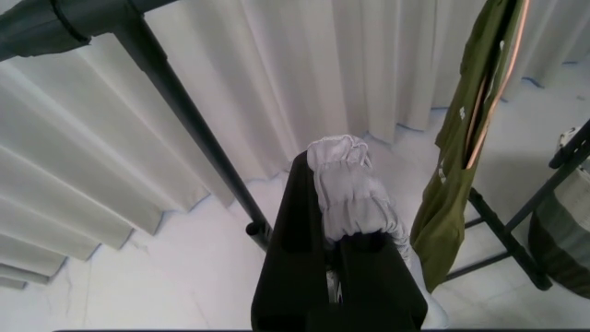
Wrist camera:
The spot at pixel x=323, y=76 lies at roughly 102.7 cm from the camera.
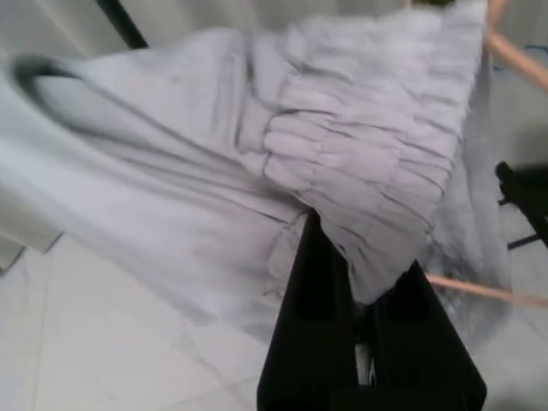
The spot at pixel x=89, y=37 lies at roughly 106.3 cm from the camera.
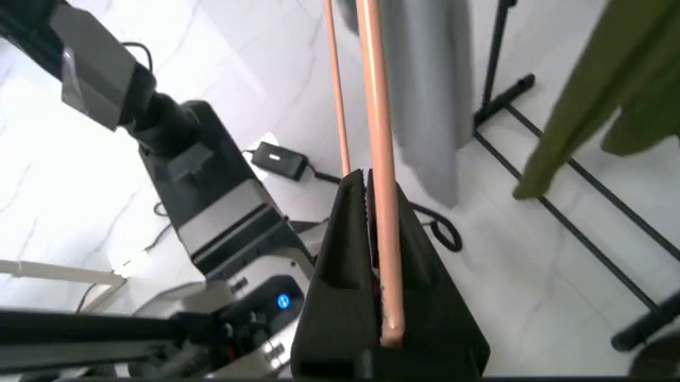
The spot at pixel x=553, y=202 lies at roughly 102.2 cm from the camera.
